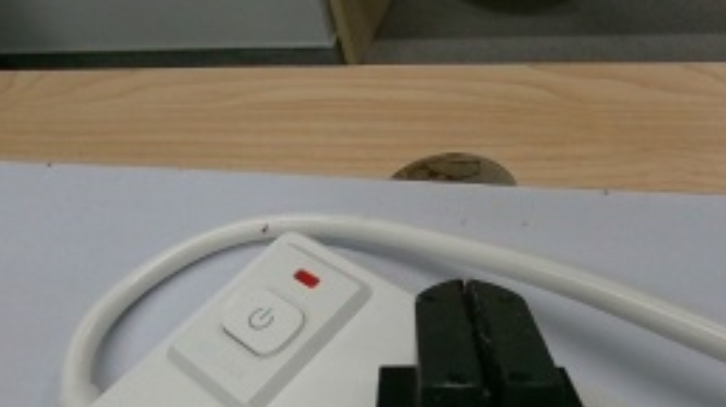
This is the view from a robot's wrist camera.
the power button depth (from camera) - 5 in.
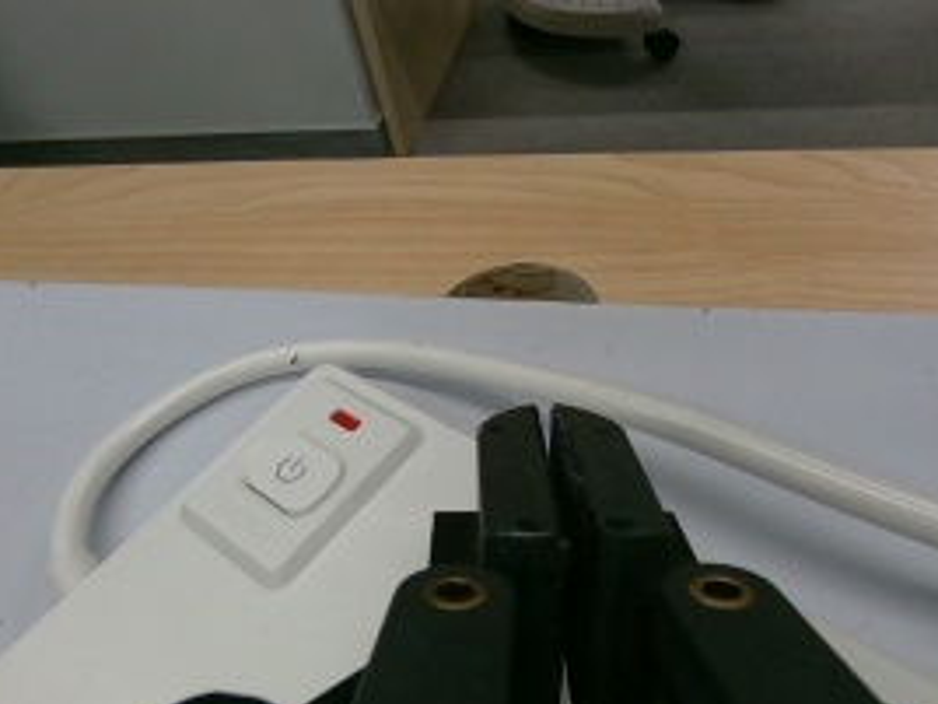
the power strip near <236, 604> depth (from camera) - 5 in.
